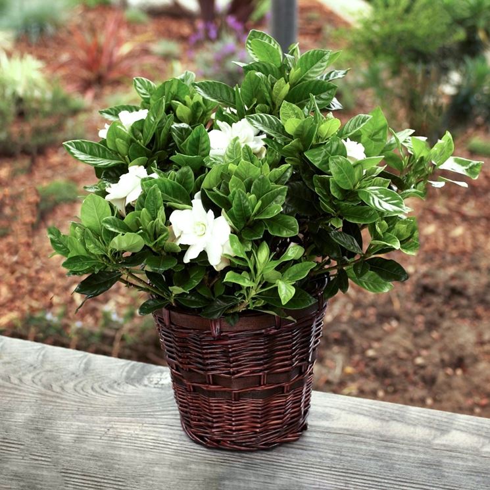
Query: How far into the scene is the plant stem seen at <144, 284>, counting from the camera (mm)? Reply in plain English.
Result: That's 1143 mm.
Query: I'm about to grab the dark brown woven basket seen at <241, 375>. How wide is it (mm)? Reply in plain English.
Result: 165 mm, roughly.
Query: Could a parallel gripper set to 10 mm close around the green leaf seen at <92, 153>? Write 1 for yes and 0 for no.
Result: 0
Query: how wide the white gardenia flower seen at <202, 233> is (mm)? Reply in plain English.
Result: Close to 76 mm.
